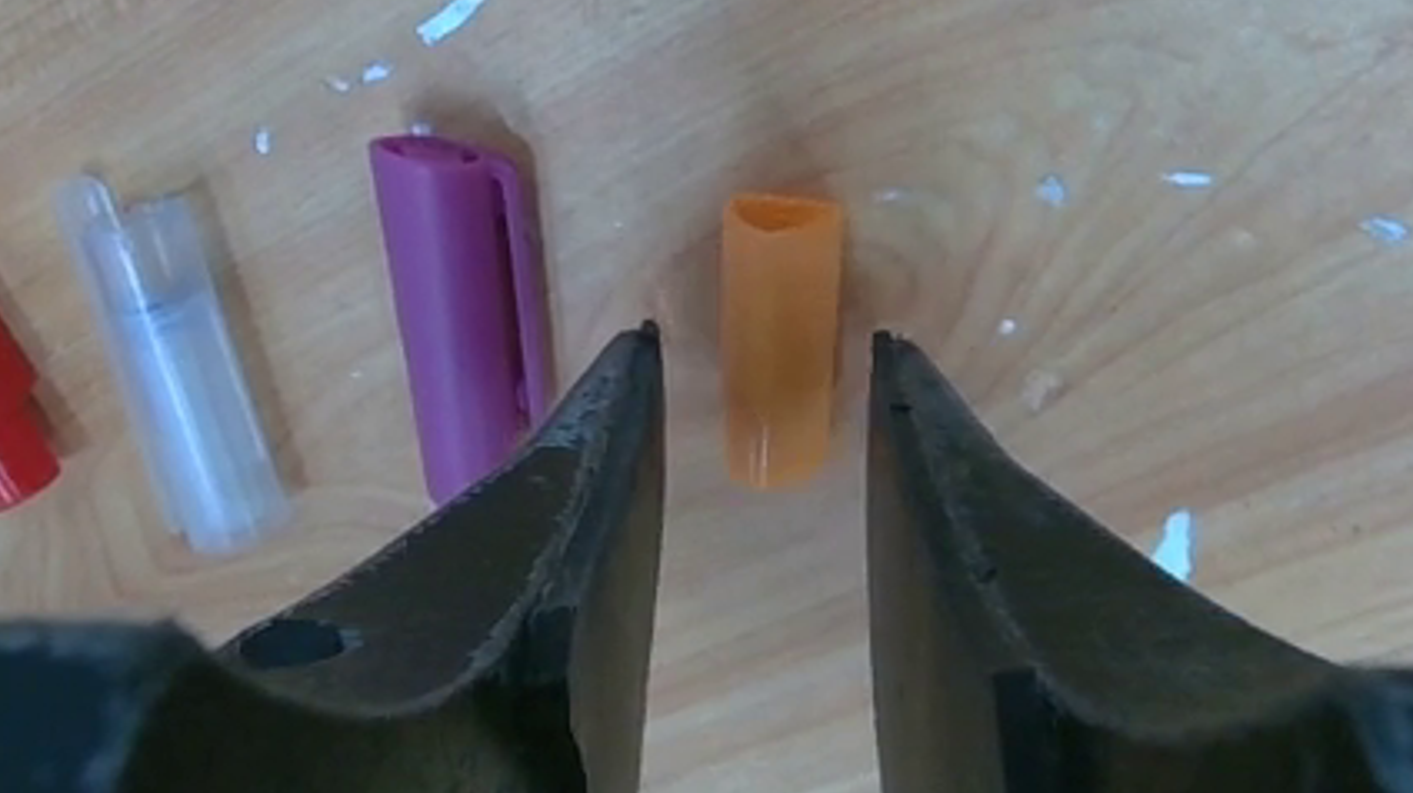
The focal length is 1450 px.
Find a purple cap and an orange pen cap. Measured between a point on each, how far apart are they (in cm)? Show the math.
Purple cap: at (458, 228), depth ≈ 14.9 cm
Orange pen cap: at (781, 251), depth ≈ 14.7 cm
Difference in the image plane ≈ 3.3 cm
Depth difference = 14.9 - 14.7 = 0.2 cm
Straight-line distance = √(difference in the image plane² + depth difference²) = √(3.3² + 0.2²) = 3.3 cm
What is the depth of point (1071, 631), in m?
0.08
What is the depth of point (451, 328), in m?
0.15
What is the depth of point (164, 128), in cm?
15.9
